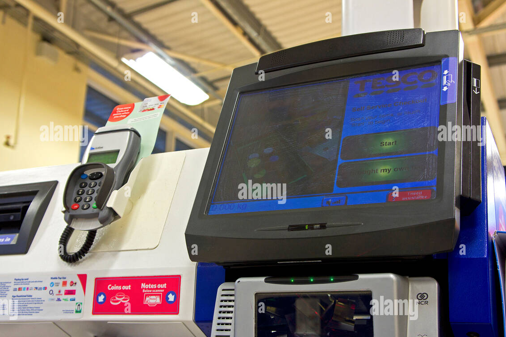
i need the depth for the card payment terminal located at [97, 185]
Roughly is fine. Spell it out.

One hundred twenty-six centimetres.

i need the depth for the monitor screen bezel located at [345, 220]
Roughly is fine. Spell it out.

Ninety-nine centimetres.

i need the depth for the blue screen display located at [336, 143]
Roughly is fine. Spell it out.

One hundred eight centimetres.

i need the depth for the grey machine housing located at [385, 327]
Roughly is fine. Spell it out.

Ninety-five centimetres.

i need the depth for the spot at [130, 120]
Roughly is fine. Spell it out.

One hundred forty-three centimetres.

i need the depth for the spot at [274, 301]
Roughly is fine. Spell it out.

One hundred four centimetres.

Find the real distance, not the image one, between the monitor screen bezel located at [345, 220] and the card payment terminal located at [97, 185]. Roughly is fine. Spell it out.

Forty-seven centimetres.

